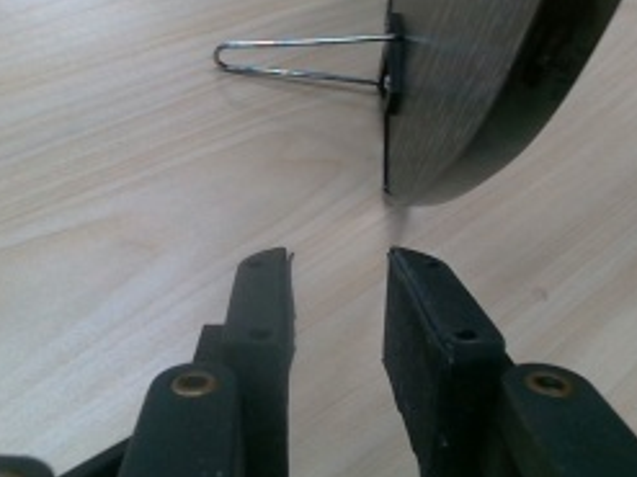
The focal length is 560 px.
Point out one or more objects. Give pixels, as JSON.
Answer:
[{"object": "wire stand", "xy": [305, 58]}]

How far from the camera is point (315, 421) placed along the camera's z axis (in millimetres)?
176

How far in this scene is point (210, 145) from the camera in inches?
8.38

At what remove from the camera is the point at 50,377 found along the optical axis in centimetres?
15.9

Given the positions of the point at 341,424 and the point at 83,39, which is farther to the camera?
the point at 83,39

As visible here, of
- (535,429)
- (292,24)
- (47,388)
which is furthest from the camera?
(292,24)

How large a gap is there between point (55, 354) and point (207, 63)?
0.132m

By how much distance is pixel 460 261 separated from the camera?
0.221 metres

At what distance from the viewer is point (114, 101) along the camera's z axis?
8.26 inches

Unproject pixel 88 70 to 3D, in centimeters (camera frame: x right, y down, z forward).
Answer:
(-8.9, -6.5, 21.3)

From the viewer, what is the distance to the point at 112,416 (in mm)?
159

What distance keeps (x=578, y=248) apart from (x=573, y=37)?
16.6cm

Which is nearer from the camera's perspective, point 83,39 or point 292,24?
point 83,39

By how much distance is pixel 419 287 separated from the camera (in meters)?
0.084

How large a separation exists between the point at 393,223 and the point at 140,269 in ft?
0.319

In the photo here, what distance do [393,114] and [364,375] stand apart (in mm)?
103

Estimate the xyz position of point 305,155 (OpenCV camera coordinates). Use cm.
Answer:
(-0.5, -3.3, 22.4)

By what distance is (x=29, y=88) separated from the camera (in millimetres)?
202
